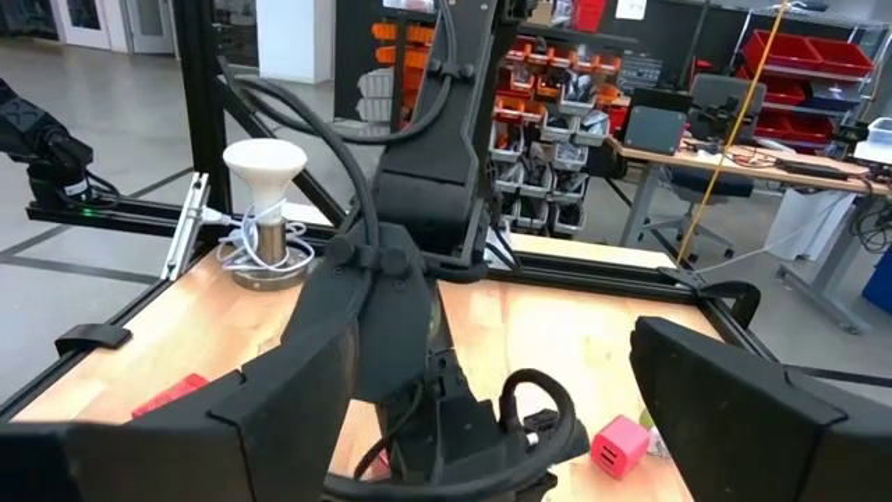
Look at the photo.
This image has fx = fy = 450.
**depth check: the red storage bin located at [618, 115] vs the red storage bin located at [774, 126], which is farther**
the red storage bin located at [774, 126]

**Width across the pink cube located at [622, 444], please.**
approx. 5.1cm

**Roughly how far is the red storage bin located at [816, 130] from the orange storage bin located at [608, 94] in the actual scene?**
approx. 349.0cm

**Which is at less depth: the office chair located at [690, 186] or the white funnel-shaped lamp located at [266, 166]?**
the white funnel-shaped lamp

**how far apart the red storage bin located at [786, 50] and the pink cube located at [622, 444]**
approx. 523.1cm

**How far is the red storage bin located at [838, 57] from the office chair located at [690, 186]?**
approx. 292.1cm

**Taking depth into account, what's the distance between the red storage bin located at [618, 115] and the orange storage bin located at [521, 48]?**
approx. 57.3cm

